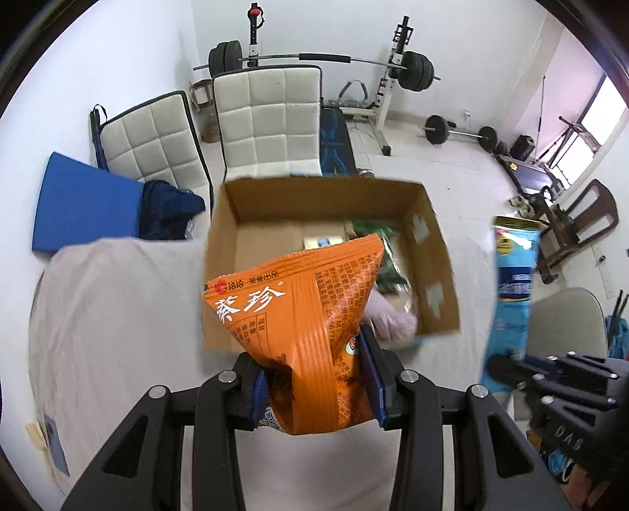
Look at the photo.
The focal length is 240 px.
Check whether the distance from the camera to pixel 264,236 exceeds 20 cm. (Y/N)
Y
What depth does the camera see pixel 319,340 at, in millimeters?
79 mm
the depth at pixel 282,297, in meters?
0.09 m
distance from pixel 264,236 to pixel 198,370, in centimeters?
24 cm
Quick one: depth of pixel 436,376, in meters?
0.32 m
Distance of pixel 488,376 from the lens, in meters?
0.12 m
